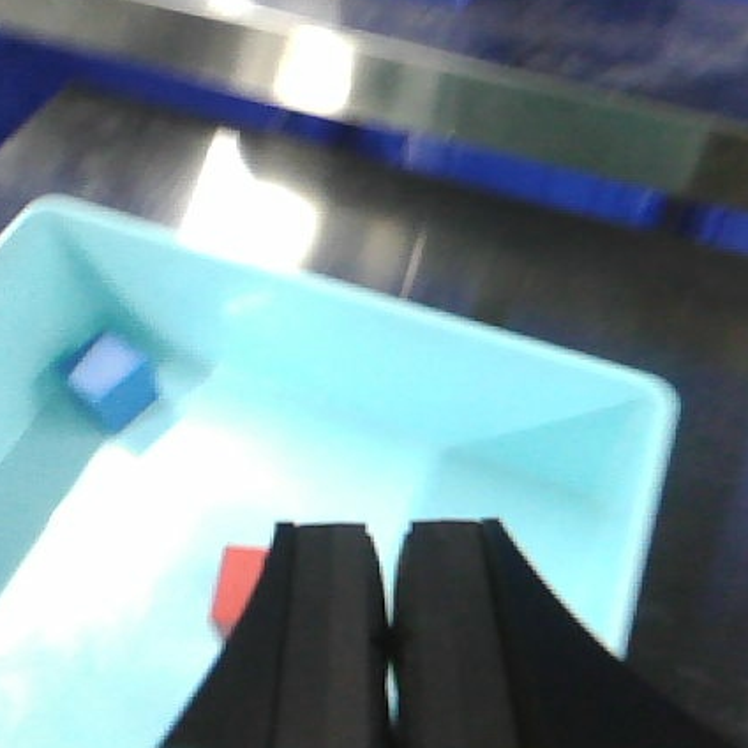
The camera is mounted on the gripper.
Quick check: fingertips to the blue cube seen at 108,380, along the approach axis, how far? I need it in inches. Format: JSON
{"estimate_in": 12.6}
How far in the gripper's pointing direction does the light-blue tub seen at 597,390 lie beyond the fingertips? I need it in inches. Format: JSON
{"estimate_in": 9.7}
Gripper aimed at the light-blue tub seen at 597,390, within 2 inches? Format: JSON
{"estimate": false}
